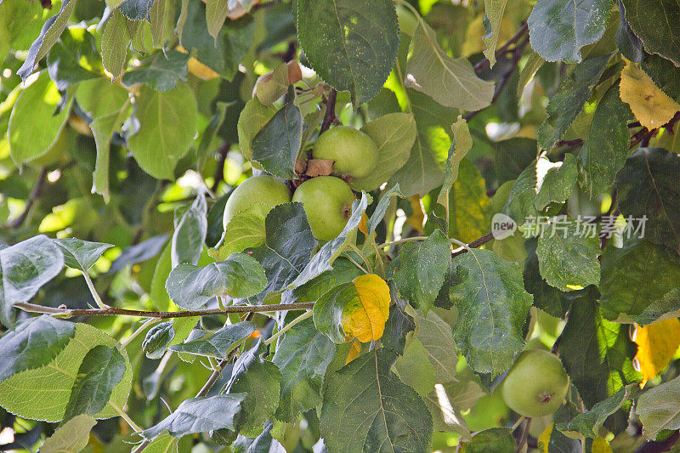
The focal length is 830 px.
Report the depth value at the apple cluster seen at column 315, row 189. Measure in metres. It's roughly 0.61 metres from the lens.
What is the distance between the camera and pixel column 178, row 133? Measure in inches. Close to 35 inches.
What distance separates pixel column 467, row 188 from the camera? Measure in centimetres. I'd say 76 centimetres.
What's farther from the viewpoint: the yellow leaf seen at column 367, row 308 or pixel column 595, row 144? That would be pixel column 595, row 144.
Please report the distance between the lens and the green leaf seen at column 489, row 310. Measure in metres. Close to 0.53 metres.
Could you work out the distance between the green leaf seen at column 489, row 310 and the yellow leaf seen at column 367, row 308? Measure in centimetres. Roughly 8 centimetres.
